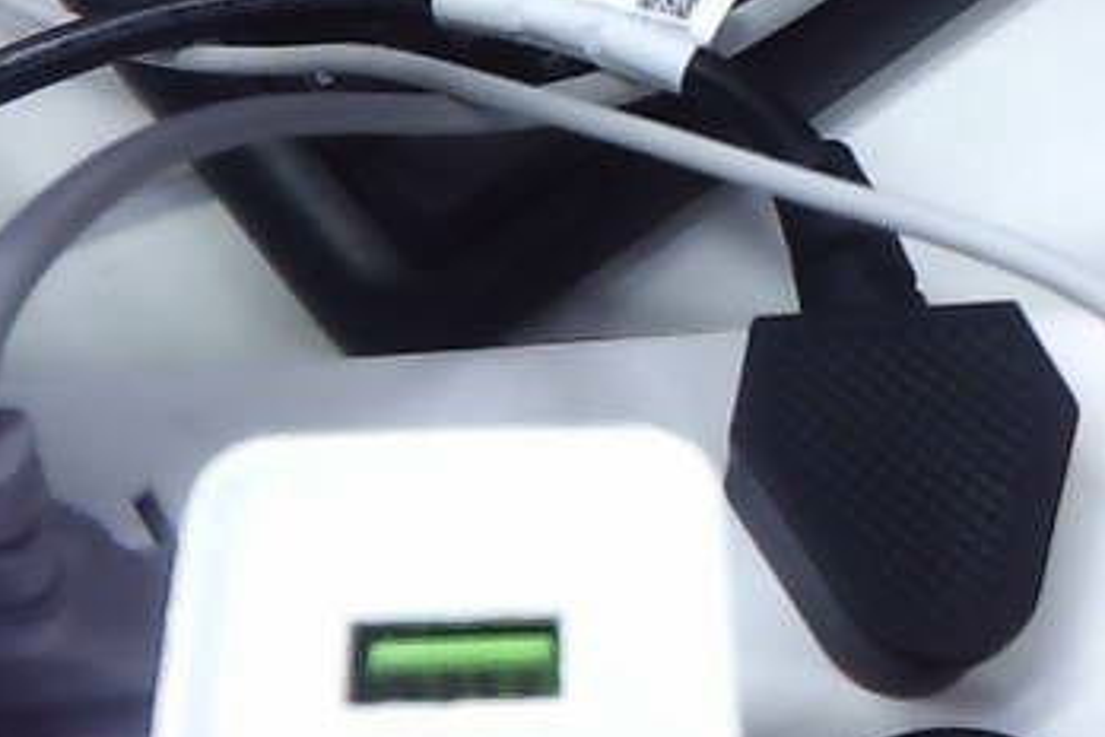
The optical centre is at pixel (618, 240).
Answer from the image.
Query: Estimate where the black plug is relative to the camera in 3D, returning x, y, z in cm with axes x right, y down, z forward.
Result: (2.7, 2.3, 13.9)
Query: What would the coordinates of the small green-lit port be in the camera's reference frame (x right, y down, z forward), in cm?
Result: (-1.0, 2.4, 8.2)
